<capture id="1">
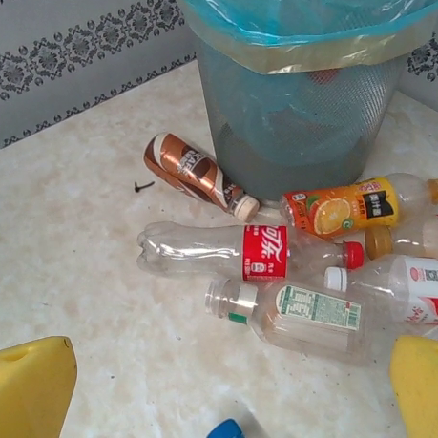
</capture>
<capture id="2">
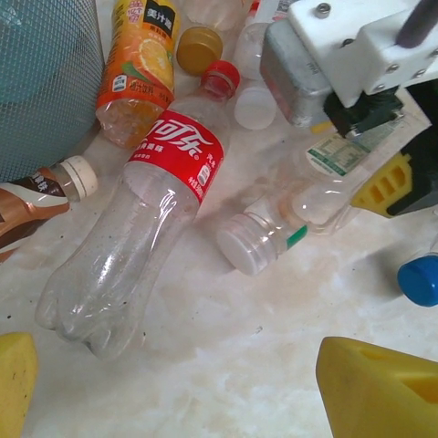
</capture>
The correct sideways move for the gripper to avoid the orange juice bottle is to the right.
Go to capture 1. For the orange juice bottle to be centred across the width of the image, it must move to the left.
